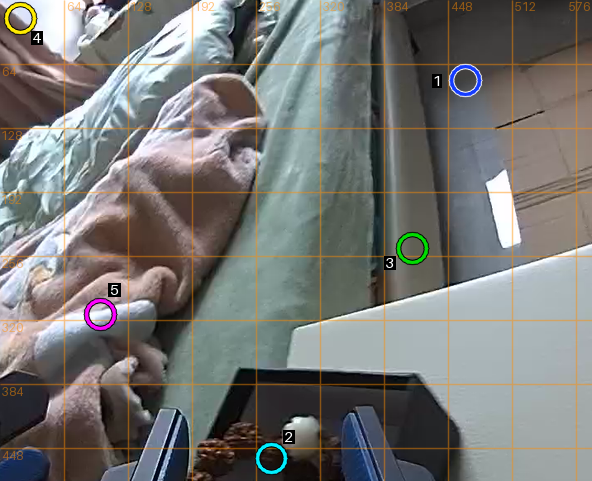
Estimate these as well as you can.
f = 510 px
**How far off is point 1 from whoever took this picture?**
1.26 meters.

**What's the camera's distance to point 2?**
0.23 meters.

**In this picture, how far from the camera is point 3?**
0.65 meters.

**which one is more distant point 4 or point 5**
Point 4.

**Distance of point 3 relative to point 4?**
1.83 meters.

